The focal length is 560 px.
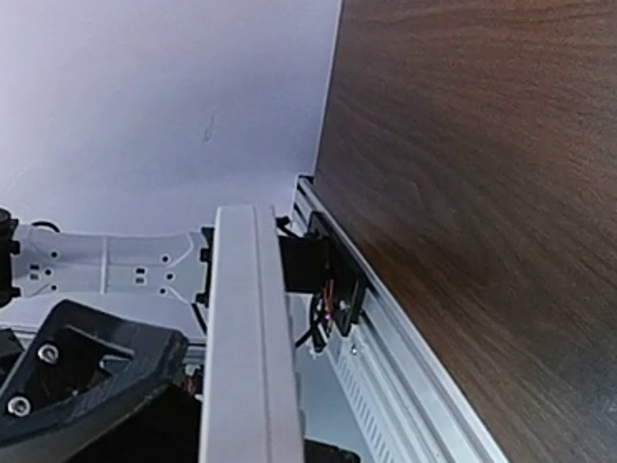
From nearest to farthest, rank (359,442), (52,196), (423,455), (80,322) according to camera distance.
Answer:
(80,322)
(423,455)
(359,442)
(52,196)

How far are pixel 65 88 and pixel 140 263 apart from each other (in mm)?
317

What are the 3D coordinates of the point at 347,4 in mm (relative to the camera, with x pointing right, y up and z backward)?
(53, 279, -657)

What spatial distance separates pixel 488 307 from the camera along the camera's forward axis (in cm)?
33.9

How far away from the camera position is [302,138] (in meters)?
0.774

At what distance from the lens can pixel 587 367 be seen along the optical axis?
0.804 feet

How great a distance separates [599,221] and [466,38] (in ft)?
0.616

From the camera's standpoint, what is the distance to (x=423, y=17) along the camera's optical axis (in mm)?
450

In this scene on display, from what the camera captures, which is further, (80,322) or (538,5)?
(538,5)

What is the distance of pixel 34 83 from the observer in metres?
0.671

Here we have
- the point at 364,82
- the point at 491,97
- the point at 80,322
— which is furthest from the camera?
the point at 364,82

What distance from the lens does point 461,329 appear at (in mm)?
367

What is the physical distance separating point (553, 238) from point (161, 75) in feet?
1.869

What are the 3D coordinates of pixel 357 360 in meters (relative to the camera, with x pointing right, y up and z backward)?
(0.048, -0.124, -0.533)

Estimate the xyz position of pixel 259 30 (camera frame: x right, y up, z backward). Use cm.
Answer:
(-6.0, 26.5, -71.0)

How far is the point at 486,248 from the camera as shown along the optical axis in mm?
348

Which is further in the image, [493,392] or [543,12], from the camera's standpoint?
[493,392]

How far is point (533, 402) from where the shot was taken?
0.282m

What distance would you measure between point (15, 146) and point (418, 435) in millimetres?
627

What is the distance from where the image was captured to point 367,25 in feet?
1.917

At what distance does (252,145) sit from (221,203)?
0.094 meters

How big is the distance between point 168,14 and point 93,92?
143 millimetres

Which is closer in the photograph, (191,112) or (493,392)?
(493,392)
